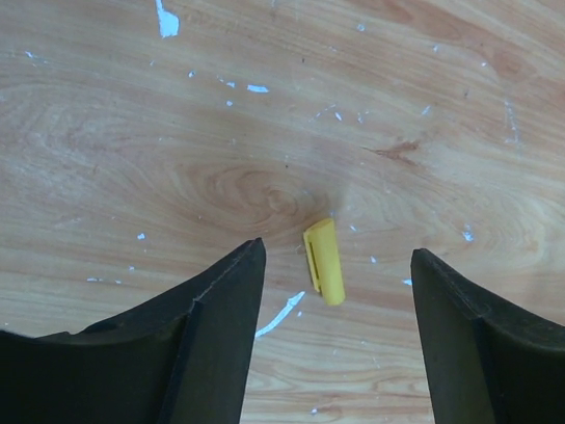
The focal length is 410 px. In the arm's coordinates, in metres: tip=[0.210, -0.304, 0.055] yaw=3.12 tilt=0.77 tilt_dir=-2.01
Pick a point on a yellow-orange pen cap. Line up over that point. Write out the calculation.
Yellow-orange pen cap: pixel (322, 235)
Spot straight below the gripper: (303, 228)
Offset right in the image ~ 0.007 m
Offset up in the image ~ -0.002 m
Image right, in the arm's axes = (cos(yaw), sin(yaw)) = (cos(3.12), sin(3.12)) = (-1.000, 0.022)
Image up, in the arm's axes = (-sin(yaw), cos(yaw)) = (-0.022, -1.000)
Move = offset right * image right + offset up * image up = 0.007 * (-1.000, 0.022) + (-0.002) * (-0.022, -1.000) = (-0.007, 0.002) m
Target = tip + move = (0.210, -0.304) + (-0.007, 0.002) = (0.203, -0.302) m
Distance to move = sqrt((-0.007)**2 + 0.002**2) = 0.007 m
Lined up already (within 0.02 m)? 0.007 < 0.02, so yes
